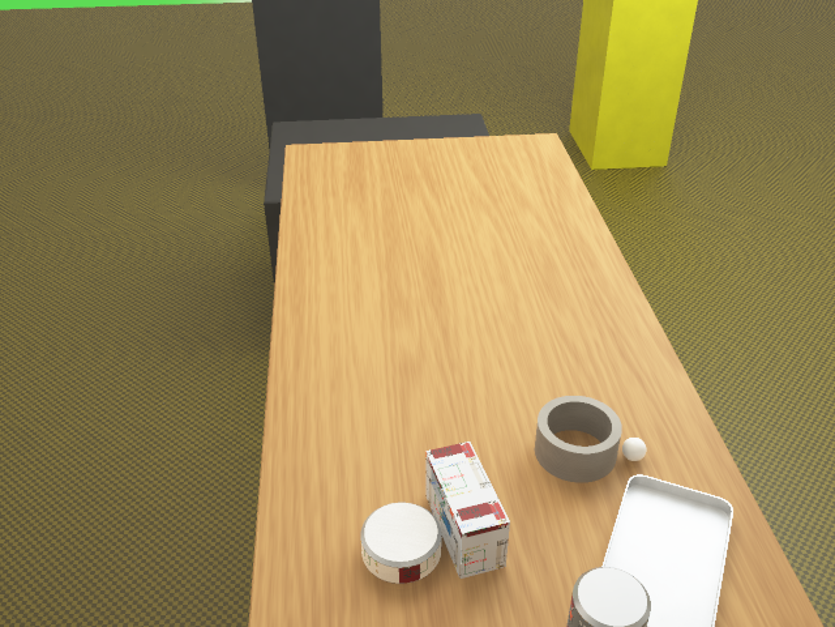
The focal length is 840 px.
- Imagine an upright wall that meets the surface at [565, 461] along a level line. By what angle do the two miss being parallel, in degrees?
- 0°
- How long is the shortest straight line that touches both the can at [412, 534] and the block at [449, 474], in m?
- 0.006 metres
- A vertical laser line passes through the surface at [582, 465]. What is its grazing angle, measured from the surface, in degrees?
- 0°
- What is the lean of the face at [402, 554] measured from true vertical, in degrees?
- 89°
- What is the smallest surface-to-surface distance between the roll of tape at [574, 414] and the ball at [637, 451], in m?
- 0.005 metres
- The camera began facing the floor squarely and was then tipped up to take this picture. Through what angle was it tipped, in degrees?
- 54°
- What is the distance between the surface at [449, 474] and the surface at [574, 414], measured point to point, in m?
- 0.218 metres
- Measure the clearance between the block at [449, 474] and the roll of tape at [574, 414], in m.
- 0.094 metres
